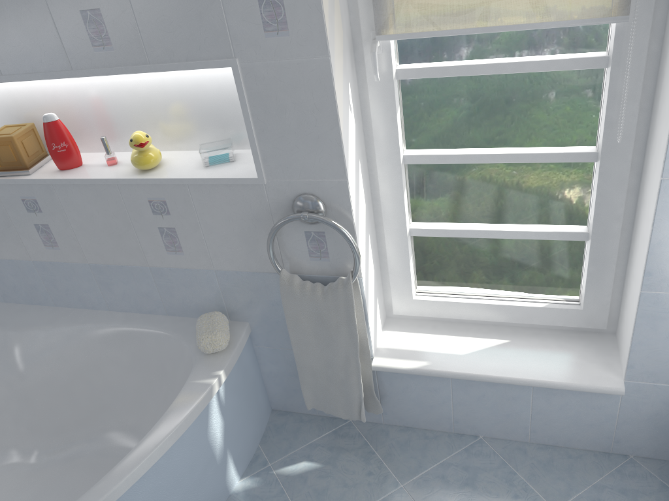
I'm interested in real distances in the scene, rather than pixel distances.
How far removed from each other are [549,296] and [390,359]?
55cm

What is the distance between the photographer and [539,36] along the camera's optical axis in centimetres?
144

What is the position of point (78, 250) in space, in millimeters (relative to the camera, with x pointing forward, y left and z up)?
(2042, 901, -1)

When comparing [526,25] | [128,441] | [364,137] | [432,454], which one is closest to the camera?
[526,25]

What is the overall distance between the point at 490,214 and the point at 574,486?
2.94ft

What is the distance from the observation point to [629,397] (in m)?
1.74

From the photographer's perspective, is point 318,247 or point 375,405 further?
point 375,405

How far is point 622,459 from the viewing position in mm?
1865

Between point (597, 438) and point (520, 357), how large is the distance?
37cm

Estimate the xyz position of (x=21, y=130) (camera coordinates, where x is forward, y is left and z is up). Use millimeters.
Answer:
(1920, 1036, 397)

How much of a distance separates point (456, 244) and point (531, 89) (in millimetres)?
537

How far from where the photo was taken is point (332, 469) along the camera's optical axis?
6.53 ft

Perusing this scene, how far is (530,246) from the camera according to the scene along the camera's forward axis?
5.82 feet

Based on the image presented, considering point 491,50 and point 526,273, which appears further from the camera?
point 526,273

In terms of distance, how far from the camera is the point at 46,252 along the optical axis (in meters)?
2.09

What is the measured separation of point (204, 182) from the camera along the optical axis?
1.71 meters

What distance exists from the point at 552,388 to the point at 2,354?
1938 mm

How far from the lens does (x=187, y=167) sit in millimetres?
1785

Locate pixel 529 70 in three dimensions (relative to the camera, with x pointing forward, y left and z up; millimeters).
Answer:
(1483, -499, 461)

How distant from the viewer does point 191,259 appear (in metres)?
1.91

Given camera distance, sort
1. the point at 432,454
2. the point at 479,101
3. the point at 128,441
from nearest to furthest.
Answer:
1. the point at 479,101
2. the point at 432,454
3. the point at 128,441

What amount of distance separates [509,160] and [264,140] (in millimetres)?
688
